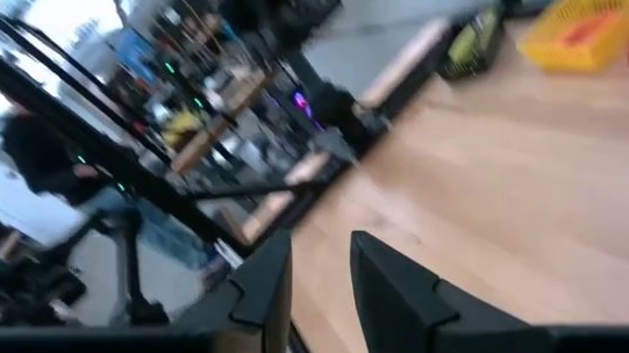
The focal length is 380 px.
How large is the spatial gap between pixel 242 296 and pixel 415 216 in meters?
0.576

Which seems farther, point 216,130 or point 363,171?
point 216,130

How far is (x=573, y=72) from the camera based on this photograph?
1.957 feet

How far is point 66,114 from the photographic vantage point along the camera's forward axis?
594 mm

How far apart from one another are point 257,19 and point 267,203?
47.2 centimetres

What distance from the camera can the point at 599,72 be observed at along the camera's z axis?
22.29 inches

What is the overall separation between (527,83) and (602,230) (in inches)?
12.25

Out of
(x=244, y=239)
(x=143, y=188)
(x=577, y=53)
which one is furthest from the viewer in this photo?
(x=244, y=239)

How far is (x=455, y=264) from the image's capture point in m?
0.510

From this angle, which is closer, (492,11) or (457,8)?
(492,11)

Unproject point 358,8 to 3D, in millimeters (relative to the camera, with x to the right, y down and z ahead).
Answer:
(529, -2044, 4662)

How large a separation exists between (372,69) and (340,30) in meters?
1.520

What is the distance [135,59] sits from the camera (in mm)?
3072

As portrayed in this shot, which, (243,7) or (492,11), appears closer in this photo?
(243,7)

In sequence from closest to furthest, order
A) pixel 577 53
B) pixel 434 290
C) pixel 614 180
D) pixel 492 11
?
pixel 434 290, pixel 614 180, pixel 577 53, pixel 492 11

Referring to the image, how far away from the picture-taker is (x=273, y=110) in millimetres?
3144

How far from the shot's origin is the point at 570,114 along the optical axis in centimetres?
55.0

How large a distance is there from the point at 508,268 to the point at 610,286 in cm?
9.6

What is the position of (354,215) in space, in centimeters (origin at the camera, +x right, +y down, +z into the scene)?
(7.3, 7.4, 71.7)

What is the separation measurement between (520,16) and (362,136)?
0.384 meters

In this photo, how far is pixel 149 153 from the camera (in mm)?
2102

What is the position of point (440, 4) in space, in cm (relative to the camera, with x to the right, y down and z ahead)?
(105.5, -145.9, 327.7)

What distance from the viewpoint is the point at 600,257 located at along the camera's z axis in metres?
0.407
